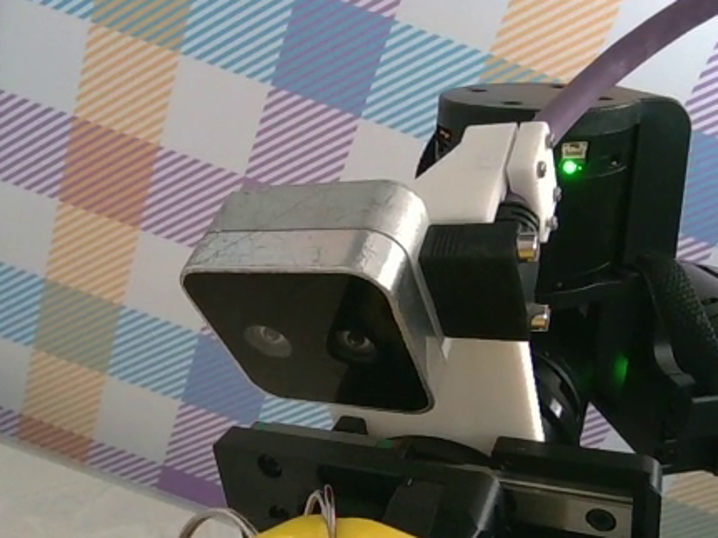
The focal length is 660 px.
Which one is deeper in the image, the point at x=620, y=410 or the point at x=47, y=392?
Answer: The point at x=47, y=392.
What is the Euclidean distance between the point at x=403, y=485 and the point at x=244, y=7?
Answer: Around 545 millimetres.
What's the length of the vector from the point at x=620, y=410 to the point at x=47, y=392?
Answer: Around 672 millimetres.
